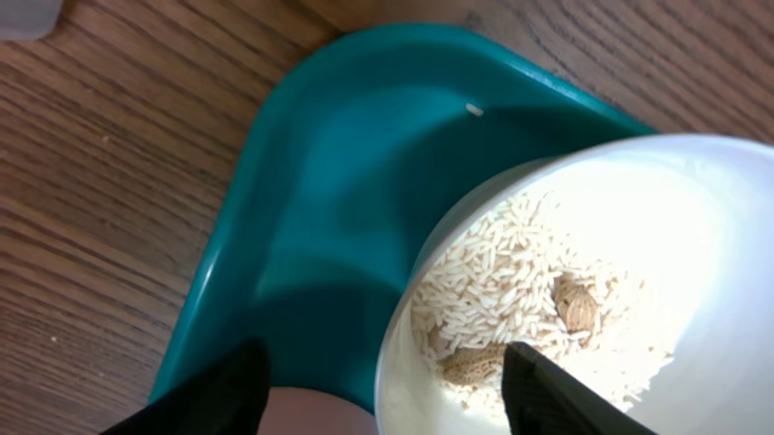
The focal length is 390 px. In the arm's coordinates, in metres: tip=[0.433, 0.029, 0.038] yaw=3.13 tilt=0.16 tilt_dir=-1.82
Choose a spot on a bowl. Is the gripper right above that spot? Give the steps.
Bowl: pixel (668, 207)
Where the gripper would land: (381, 279)
Error right in the picture ≈ 0.083 m
Error up in the picture ≈ 0.031 m
Picture right, in the arm's axes = (cos(yaw), sin(yaw)) = (cos(3.13), sin(3.13)) = (-1.000, 0.012)
Picture up, in the arm's axes = (-sin(yaw), cos(yaw)) = (-0.012, -1.000)
Move = error right × picture right + error up × picture up = 0.083 × (-1.000, 0.012) + 0.031 × (-0.012, -1.000) = (-0.083, -0.030) m
New position = tip + move = (0.433, 0.029) + (-0.083, -0.030) = (0.350, -0.001) m
Length of the move = √((-0.083)² + (-0.030)²) = 0.088 m
Lined up (within 0.02 m)? 0.088 ≥ 0.02, so no
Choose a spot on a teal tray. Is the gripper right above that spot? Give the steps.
Teal tray: pixel (369, 149)
Where the gripper would land: (381, 279)
Error right in the picture ≈ -0.005 m
Error up in the picture ≈ 0.045 m
Picture right, in the arm's axes = (cos(yaw), sin(yaw)) = (cos(3.13), sin(3.13)) = (-1.000, 0.012)
Picture up, in the arm's axes = (-sin(yaw), cos(yaw)) = (-0.012, -1.000)
Move = error right × picture right + error up × picture up = -0.005 × (-1.000, 0.012) + 0.045 × (-0.012, -1.000) = (0.004, -0.045) m
New position = tip + move = (0.433, 0.029) + (0.004, -0.045) = (0.437, -0.016) m
Length of the move = √(0.004² + (-0.045)²) = 0.045 m
Lined up (within 0.02 m)? 0.045 ≥ 0.02, so no
